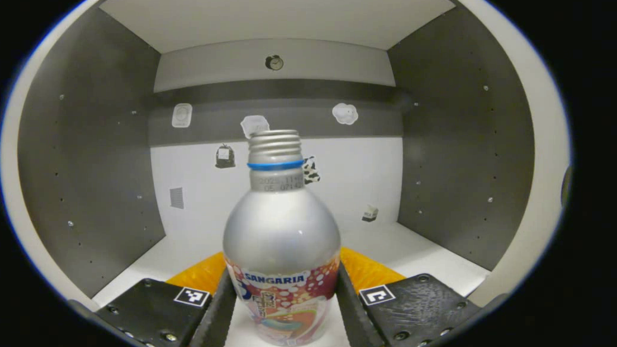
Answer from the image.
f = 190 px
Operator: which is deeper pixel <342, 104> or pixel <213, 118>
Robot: pixel <342, 104>
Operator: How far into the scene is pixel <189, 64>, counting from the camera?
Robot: ~23.7 centimetres
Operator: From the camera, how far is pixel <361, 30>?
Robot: ~24.4 centimetres
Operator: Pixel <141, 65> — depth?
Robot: ~17.2 centimetres
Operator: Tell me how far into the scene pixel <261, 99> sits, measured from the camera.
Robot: ~28.1 centimetres
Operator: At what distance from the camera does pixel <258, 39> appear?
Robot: ~25.7 centimetres
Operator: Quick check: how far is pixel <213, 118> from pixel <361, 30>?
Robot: ~32.6 centimetres
